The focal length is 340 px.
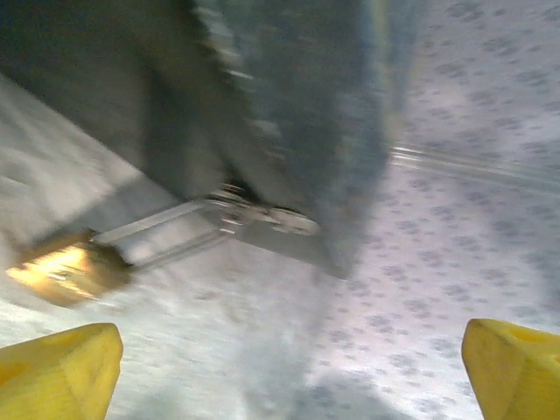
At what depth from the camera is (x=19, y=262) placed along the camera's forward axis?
0.346 feet

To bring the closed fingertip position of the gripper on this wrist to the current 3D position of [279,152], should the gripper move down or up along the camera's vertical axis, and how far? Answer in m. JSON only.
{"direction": "up", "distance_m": 0.047}

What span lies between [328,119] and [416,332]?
676 millimetres

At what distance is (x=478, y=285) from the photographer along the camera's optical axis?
677 mm

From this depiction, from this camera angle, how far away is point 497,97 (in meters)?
0.620

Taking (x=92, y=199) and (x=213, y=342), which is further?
(x=213, y=342)

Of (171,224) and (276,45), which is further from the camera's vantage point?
(171,224)

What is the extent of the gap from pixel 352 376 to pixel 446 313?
221 millimetres

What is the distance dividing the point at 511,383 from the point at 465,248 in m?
0.728

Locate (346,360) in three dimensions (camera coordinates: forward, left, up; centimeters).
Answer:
(66.6, -13.3, -29.4)

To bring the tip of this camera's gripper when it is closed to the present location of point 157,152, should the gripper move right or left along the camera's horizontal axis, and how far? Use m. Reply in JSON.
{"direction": "left", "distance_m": 0.042}

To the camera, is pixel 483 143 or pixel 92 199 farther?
pixel 483 143

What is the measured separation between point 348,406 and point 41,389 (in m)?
0.677

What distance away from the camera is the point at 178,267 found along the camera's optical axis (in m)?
0.200

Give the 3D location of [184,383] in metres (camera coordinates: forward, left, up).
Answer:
(0.232, 0.064, -0.118)

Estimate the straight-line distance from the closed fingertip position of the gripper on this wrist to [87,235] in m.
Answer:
0.071

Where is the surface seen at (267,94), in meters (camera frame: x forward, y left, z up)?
(0.061, 0.002, 0.021)

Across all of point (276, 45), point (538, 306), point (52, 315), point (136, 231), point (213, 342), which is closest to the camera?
point (276, 45)

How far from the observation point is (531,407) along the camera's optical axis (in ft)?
0.226

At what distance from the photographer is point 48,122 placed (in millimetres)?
111

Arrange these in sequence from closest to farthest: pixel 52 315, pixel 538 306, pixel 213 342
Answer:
1. pixel 52 315
2. pixel 213 342
3. pixel 538 306

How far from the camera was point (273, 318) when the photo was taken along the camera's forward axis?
37.3 centimetres

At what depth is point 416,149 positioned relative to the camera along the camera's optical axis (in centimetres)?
82.6

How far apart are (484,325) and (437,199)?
765 mm

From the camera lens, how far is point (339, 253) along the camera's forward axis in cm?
15.9

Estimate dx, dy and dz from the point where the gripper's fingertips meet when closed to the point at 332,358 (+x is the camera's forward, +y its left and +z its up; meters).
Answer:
(0.580, -0.106, -0.257)

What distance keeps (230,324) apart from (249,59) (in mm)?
254
